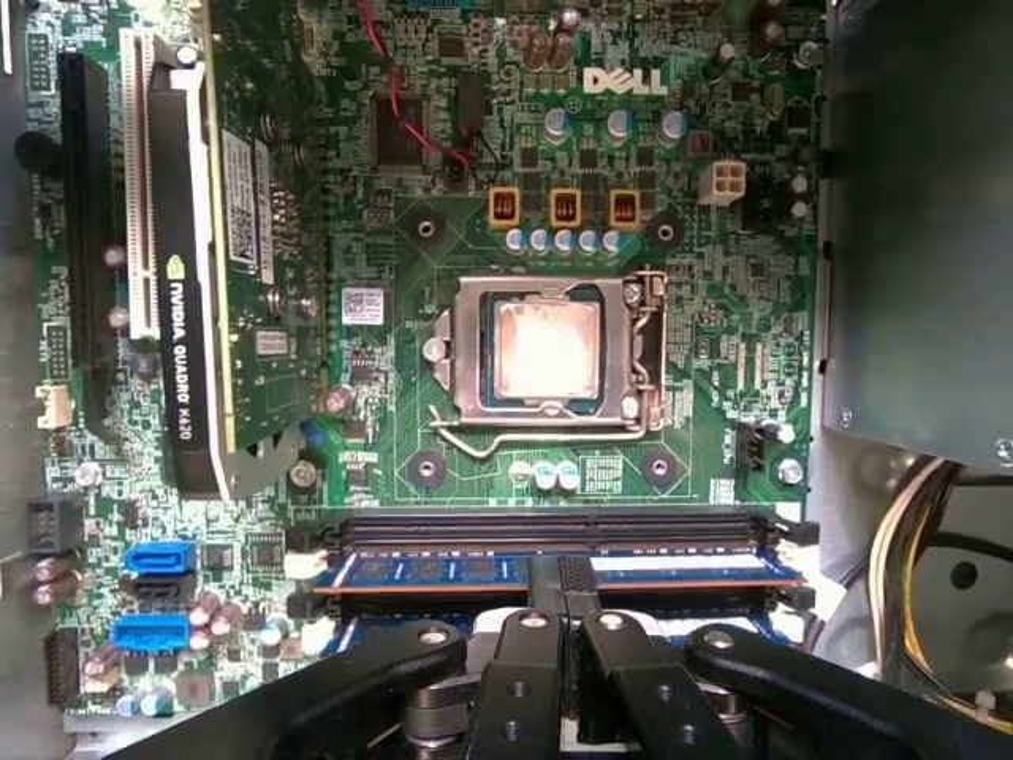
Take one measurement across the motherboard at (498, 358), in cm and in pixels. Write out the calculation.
Actual size ≈ 24.3 cm
Endpoints: (40, 358), (811, 358)
Size in pixels = 811 − 40 = 771 px
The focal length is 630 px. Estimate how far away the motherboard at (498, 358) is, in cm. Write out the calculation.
Distance = focal length × actual size / size in pixels = 630 × 24.3 / 771 = 19.9 cm
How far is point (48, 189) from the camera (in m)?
0.19
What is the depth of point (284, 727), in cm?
8.1
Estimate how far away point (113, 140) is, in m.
0.18
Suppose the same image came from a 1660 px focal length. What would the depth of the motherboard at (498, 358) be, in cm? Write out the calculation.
Distance = focal length × actual size / size in pixels = 1660 × 24.3 / 771 = 52.3 cm
